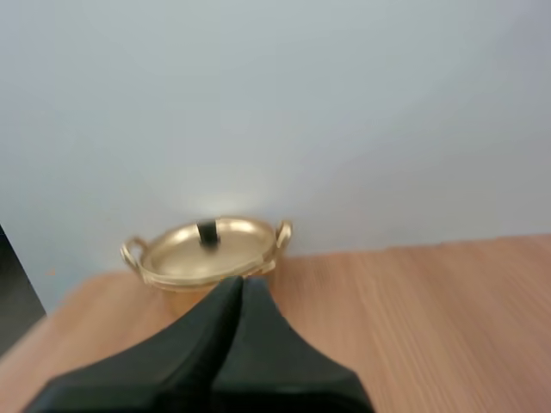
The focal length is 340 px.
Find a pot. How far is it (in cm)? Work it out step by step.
Location: (206, 255)
Endpoints: (142, 279), (286, 245)
Size in the image = sqrt((286 - 142)^2 + (279 - 245)^2) = 148 px
Real size ≈ 16.7 cm
Distance = focal length * real size / size in the image = 340 * 16.7 / 148 = 38.4 cm
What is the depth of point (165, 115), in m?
0.450
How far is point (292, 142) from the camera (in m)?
0.458
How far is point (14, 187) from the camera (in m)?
0.497
